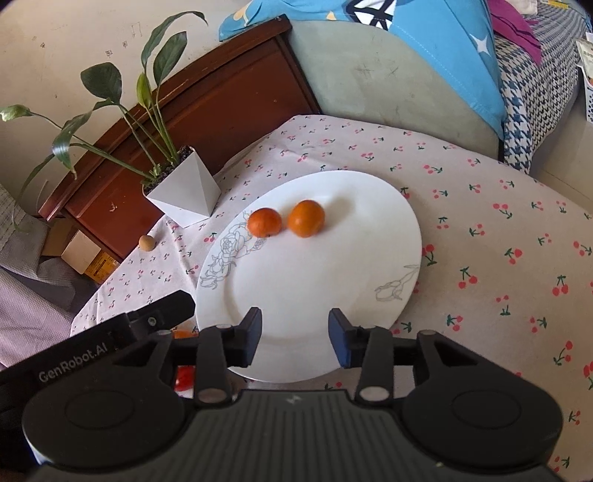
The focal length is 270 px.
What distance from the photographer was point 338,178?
26.0cm

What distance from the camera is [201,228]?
0.359 metres

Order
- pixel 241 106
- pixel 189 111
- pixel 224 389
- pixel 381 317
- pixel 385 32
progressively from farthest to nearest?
pixel 241 106
pixel 189 111
pixel 385 32
pixel 381 317
pixel 224 389

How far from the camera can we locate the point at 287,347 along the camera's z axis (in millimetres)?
183

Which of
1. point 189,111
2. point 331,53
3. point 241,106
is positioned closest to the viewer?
point 331,53

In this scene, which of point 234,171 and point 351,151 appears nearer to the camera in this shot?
point 351,151

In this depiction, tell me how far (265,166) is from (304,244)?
0.602 feet

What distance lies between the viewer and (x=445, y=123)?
0.259 metres

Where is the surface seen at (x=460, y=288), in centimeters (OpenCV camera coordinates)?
(11.2, 2.6, 15.9)

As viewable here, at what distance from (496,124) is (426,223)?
17.0cm

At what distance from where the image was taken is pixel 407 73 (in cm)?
24.9

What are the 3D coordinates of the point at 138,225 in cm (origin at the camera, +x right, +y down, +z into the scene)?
(-25.5, -4.0, 40.7)

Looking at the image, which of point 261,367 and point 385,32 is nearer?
point 261,367

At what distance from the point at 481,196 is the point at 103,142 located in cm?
44.7

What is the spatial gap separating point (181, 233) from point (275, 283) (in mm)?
211

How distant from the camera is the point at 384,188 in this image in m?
0.223

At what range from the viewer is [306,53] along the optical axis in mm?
366

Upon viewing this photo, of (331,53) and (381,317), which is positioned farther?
(331,53)

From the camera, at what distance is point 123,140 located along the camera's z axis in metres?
0.315

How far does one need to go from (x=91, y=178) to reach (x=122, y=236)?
115 mm

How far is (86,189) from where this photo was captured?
0.326 m

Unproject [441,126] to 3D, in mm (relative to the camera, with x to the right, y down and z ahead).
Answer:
(176, -145, 269)

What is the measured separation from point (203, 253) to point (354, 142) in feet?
0.730
